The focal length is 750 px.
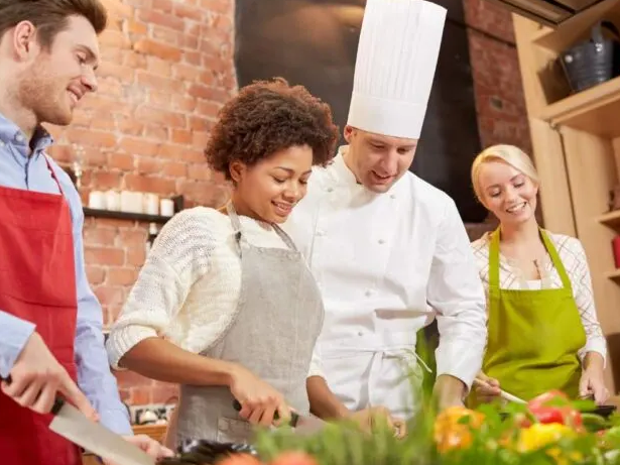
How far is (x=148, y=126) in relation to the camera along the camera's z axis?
3.46 m

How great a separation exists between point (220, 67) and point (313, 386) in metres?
2.61

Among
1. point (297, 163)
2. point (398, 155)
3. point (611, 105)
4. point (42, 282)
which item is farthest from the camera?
point (611, 105)

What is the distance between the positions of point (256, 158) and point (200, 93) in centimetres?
236

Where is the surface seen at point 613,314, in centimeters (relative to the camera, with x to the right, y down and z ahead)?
(128, 34, 317)

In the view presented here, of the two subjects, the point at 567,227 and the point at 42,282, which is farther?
the point at 567,227

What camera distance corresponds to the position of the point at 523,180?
2346mm

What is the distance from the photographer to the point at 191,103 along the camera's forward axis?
142 inches

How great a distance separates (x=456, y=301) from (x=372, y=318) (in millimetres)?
221

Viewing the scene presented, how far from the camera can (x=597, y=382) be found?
6.84 ft

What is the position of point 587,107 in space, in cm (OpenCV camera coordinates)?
(118, -53, 318)

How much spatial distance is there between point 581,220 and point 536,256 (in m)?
1.00

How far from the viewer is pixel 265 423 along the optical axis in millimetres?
1069

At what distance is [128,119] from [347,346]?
2194 millimetres

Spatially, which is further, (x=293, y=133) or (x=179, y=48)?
(x=179, y=48)

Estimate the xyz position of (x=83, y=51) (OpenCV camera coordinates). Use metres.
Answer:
(-0.38, -0.30, 1.26)

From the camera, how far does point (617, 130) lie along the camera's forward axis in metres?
3.43

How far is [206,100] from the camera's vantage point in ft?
12.0

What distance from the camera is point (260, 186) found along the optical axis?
4.45 ft

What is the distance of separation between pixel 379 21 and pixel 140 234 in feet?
6.02

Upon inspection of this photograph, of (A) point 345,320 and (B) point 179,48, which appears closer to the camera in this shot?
(A) point 345,320

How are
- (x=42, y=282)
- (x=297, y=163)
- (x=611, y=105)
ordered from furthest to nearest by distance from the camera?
(x=611, y=105)
(x=297, y=163)
(x=42, y=282)

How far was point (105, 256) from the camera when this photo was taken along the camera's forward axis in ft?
10.5
